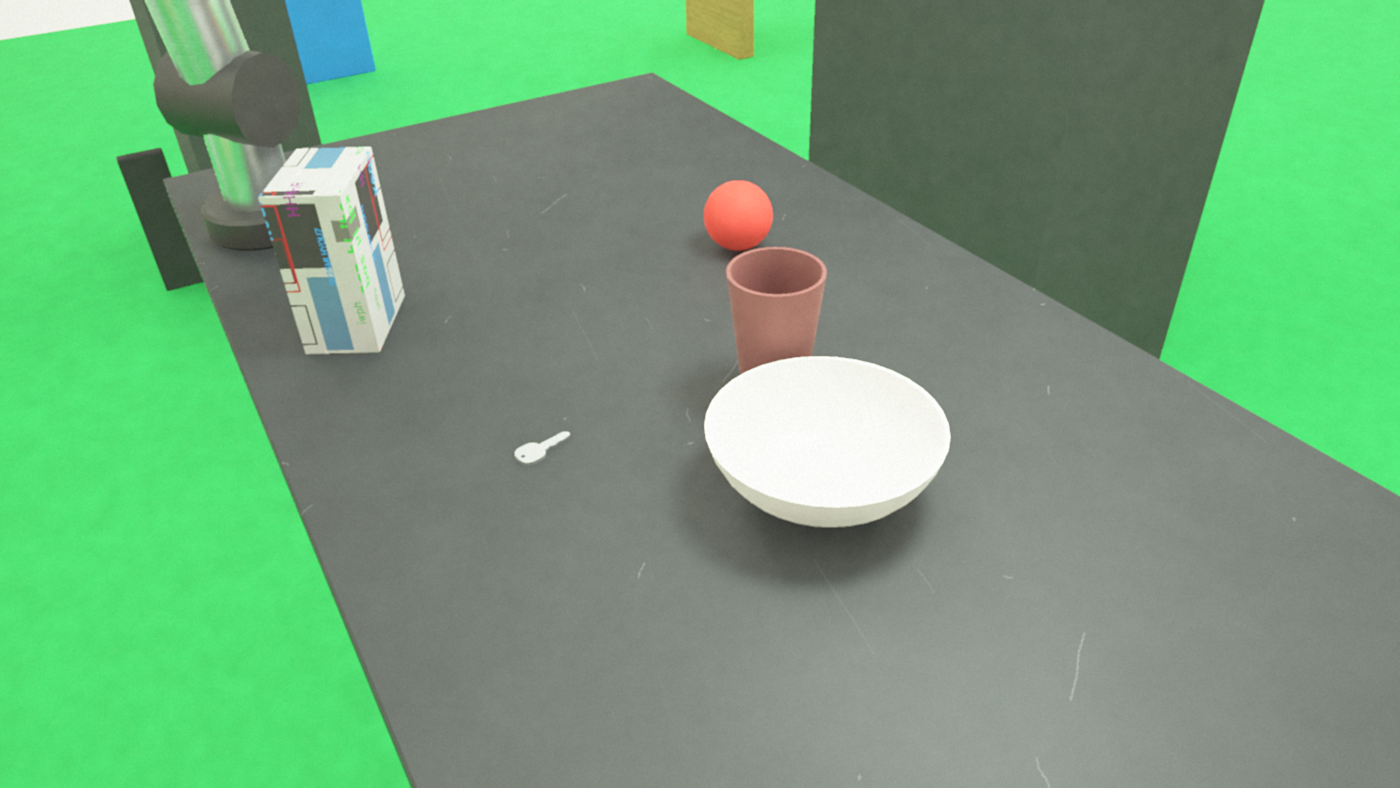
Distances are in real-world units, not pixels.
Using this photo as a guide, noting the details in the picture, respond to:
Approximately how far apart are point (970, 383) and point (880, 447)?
0.133 metres

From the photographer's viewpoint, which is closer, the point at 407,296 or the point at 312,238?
the point at 312,238

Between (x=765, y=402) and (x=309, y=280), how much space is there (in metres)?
0.411

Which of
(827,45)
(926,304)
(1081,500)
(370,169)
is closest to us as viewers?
(1081,500)

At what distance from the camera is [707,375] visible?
878 millimetres

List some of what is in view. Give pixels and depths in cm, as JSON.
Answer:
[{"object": "ball", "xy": [738, 215], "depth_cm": 101.3}, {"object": "cup", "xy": [774, 315], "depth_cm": 78.1}]

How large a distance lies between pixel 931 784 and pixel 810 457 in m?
0.281

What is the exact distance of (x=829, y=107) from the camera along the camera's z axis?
6.854ft

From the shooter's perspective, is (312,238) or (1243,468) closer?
(1243,468)

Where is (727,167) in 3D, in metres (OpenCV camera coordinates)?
(0.033, -0.276, 1.234)

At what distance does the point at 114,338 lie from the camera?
2317mm

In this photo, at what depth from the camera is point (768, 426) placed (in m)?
0.791

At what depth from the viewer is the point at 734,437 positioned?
76.7 centimetres

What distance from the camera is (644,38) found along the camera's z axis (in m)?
4.043

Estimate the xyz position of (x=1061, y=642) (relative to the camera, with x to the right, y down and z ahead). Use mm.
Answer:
(226, 156, 634)

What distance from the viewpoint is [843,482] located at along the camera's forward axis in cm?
75.5

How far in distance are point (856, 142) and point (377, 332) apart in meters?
1.364

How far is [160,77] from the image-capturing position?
1017mm
